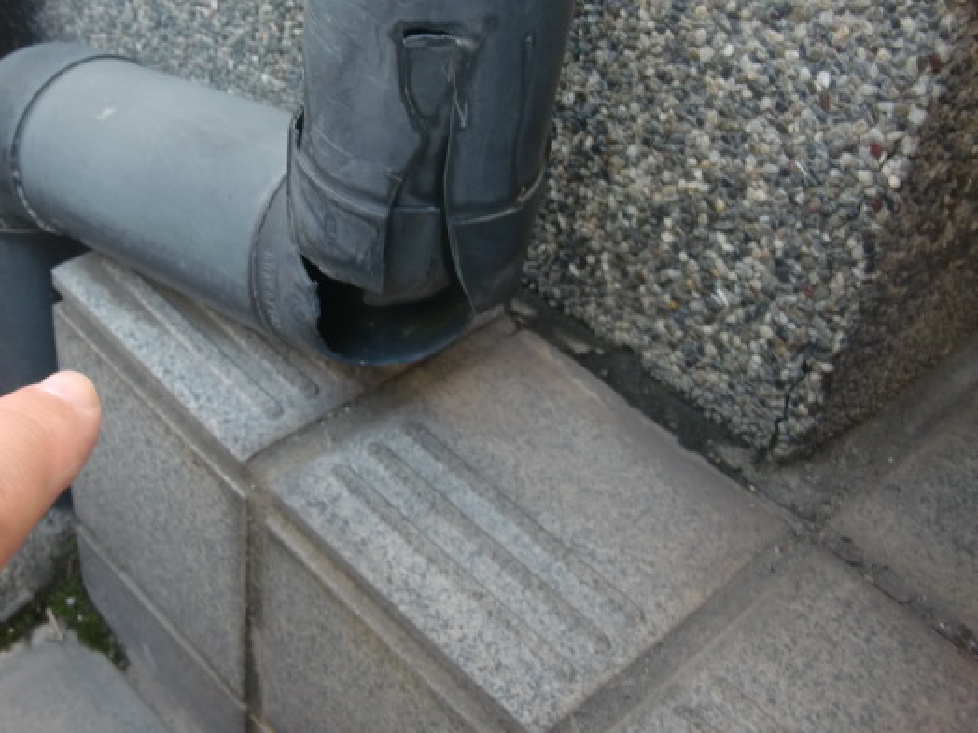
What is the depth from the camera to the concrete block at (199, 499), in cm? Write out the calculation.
Edge pixels: (390, 370), (235, 695)
Actual size parallel to the image plane ≈ 18.5 cm
Apparent size = sqrt((390 - 235)^2 + (695 - 370)^2) = 360 px
Focal length ≈ 1310 px
Depth = focal length * actual size / apparent size = 1310 * 18.5 / 360 = 67.3 cm
